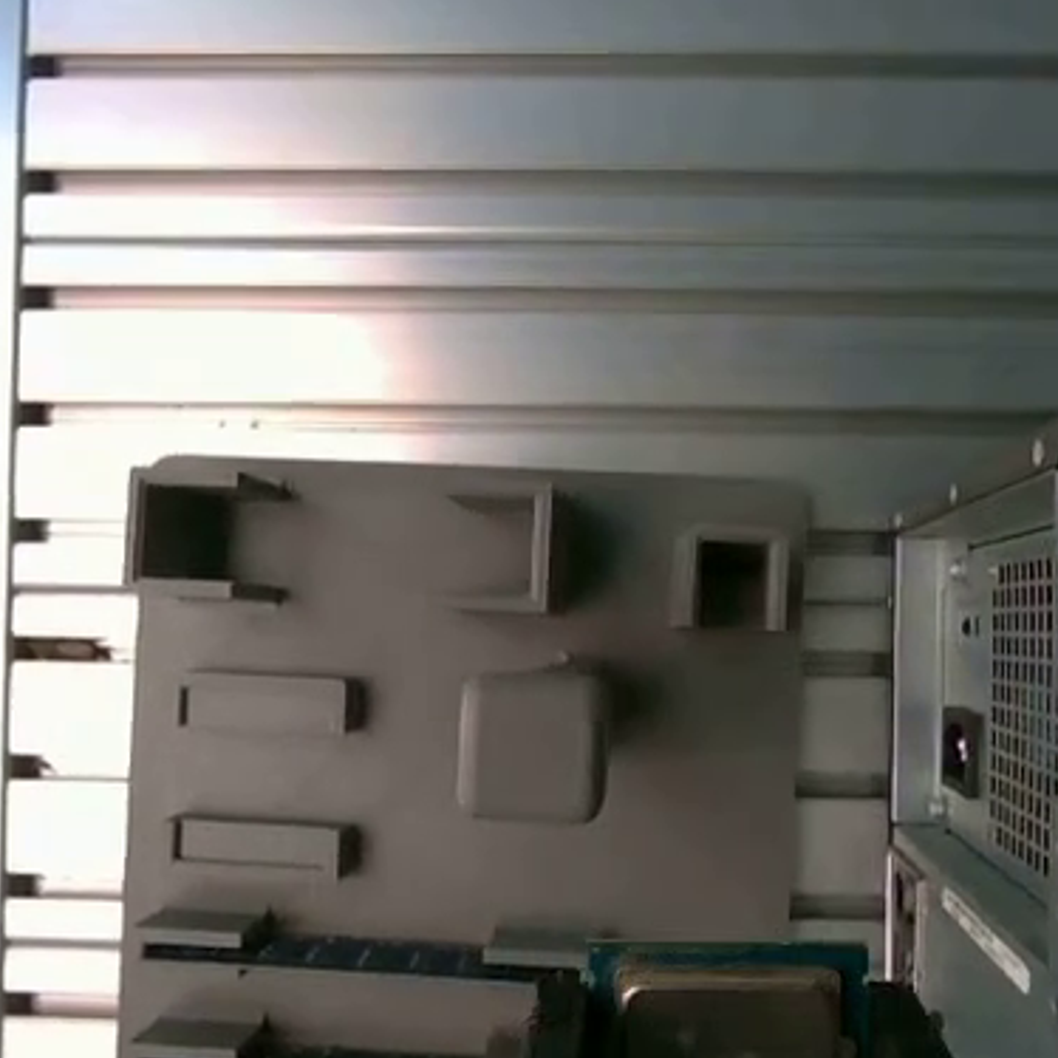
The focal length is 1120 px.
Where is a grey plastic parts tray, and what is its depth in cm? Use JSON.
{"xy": [468, 714], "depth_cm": 22.6}
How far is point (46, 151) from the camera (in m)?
0.378
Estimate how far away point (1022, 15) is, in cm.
36.8
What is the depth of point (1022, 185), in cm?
36.8
